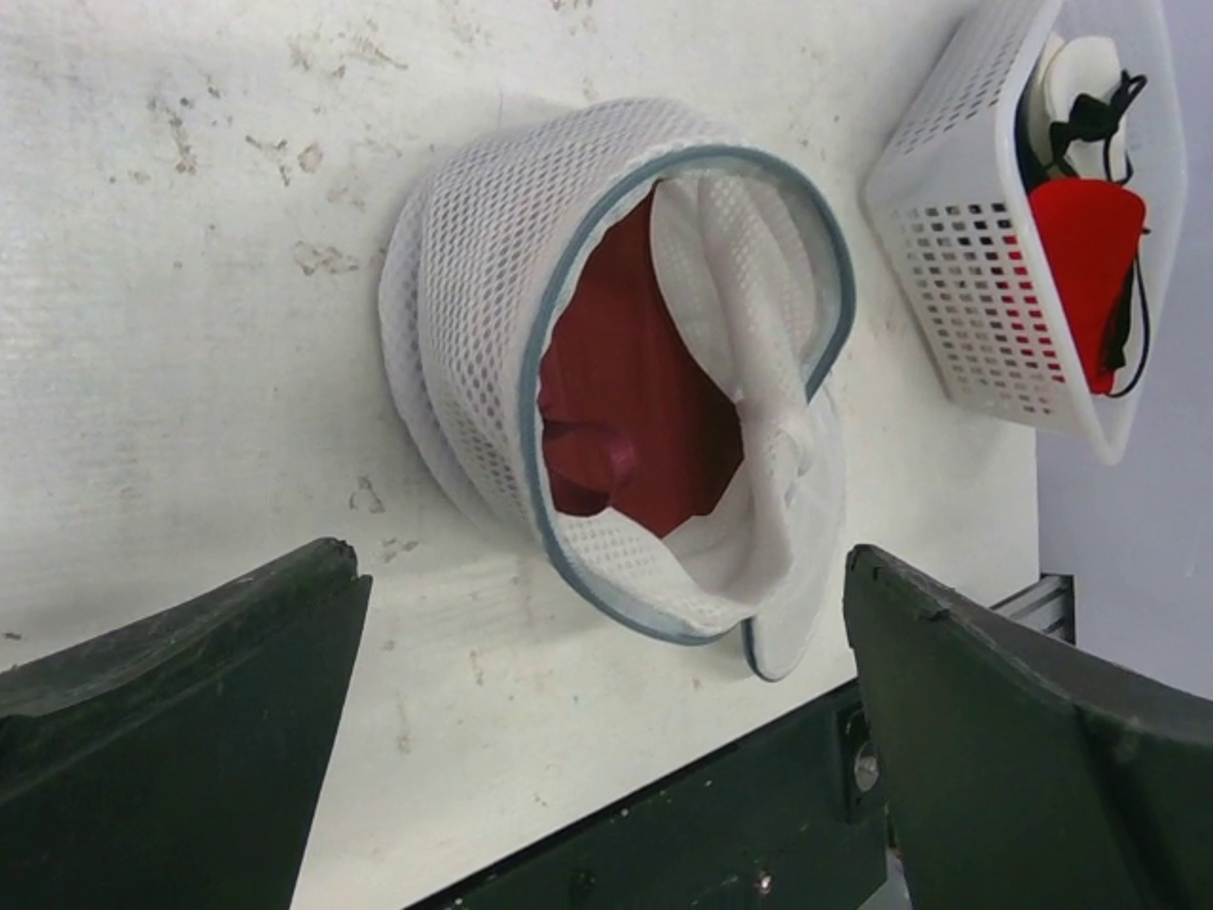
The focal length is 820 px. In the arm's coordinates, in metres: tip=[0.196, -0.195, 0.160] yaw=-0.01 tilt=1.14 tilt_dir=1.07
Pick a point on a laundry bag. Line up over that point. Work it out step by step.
Laundry bag: pixel (616, 283)
Where the gripper would land: (265, 531)
Error right in the image ≈ 0.117 m
Error up in the image ≈ 0.094 m
Image right, in the arm's axes = (cos(yaw), sin(yaw)) = (cos(-0.01), sin(-0.01)) = (1.000, -0.010)
Image up, in the arm's axes = (-sin(yaw), cos(yaw)) = (0.010, 1.000)
Move = error right × image right + error up × image up = 0.117 × (1.000, -0.010) + 0.094 × (0.010, 1.000) = (0.118, 0.093) m
Goal = tip + move = (0.196, -0.195) + (0.118, 0.093) = (0.314, -0.102) m
Length of the move = √(0.118² + 0.093²) = 0.150 m
Lined up already (within 0.02 m)? 0.150 ≥ 0.02, so no
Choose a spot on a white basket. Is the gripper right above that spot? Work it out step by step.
White basket: pixel (946, 198)
Where the gripper would land: (265, 531)
Error right in the image ≈ 0.335 m
Error up in the image ≈ 0.179 m
Image right, in the arm's axes = (cos(yaw), sin(yaw)) = (cos(-0.01), sin(-0.01)) = (1.000, -0.010)
Image up, in the arm's axes = (-sin(yaw), cos(yaw)) = (0.010, 1.000)
Move = error right × image right + error up × image up = 0.335 × (1.000, -0.010) + 0.179 × (0.010, 1.000) = (0.337, 0.176) m
Goal = tip + move = (0.196, -0.195) + (0.337, 0.176) = (0.533, -0.019) m
Length of the move = √(0.337² + 0.176²) = 0.380 m
Lined up (within 0.02 m)? 0.380 ≥ 0.02, so no
